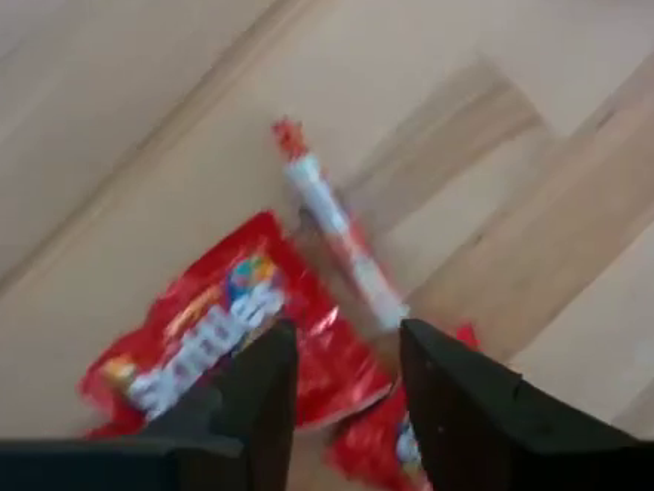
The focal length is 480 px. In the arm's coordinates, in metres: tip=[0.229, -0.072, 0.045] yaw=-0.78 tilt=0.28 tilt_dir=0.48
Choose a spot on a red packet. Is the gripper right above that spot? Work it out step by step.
Red packet: pixel (199, 333)
Spot straight below the gripper: (325, 301)
Error right in the picture ≈ -0.041 m
Error up in the picture ≈ -0.010 m
Picture right, in the arm's axes = (cos(yaw), sin(yaw)) = (cos(-0.78), sin(-0.78)) = (0.711, -0.703)
Picture up, in the arm's axes = (-sin(yaw), cos(yaw)) = (0.703, 0.711)
Move = error right * picture right + error up * picture up = -0.041 * (0.711, -0.703) + (-0.010) * (0.703, 0.711) = (-0.036, 0.022) m
Goal = tip + move = (0.229, -0.072) + (-0.036, 0.022) = (0.193, -0.050) m
Distance to move = sqrt((-0.036)^2 + 0.022^2) = 0.042 m
Lined up (within 0.02 m)? 0.042 >= 0.02, so no
